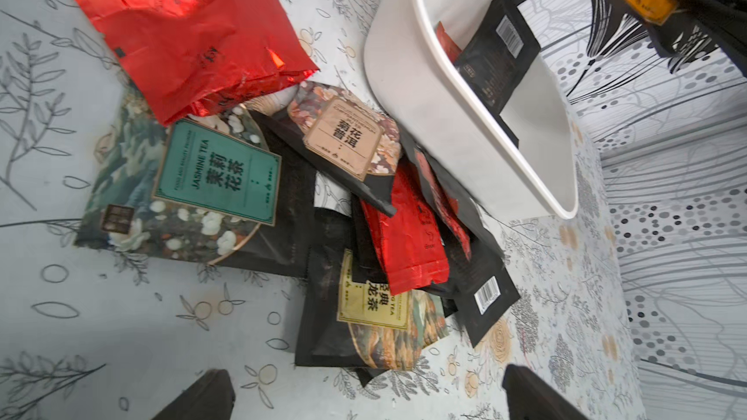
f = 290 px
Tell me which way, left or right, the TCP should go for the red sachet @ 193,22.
left

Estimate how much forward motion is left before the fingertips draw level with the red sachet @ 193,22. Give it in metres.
0.084

